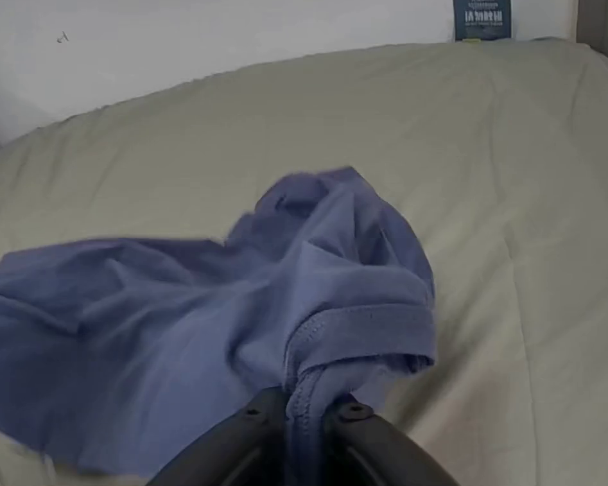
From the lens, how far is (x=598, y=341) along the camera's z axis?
0.826 ft

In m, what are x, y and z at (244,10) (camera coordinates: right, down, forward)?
(-0.166, -0.644, 0.871)

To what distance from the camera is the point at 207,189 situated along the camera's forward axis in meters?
0.52

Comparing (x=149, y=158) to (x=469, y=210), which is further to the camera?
(x=149, y=158)

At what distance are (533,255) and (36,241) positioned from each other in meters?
0.74

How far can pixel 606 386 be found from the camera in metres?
0.22

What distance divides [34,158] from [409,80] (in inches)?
39.04

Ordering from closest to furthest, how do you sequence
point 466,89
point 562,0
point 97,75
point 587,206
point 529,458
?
point 529,458 → point 587,206 → point 466,89 → point 562,0 → point 97,75

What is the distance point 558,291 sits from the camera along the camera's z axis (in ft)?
0.97

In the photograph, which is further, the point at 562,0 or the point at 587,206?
the point at 562,0

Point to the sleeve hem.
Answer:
(362, 318)

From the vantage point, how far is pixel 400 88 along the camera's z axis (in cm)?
63.1

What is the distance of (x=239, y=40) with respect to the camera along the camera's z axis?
938mm

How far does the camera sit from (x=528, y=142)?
440 millimetres

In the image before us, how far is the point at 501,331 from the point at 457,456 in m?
0.12

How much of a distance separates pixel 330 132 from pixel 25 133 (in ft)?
4.50

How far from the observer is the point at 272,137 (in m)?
0.58

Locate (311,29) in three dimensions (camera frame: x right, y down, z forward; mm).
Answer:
(22, -595, 908)
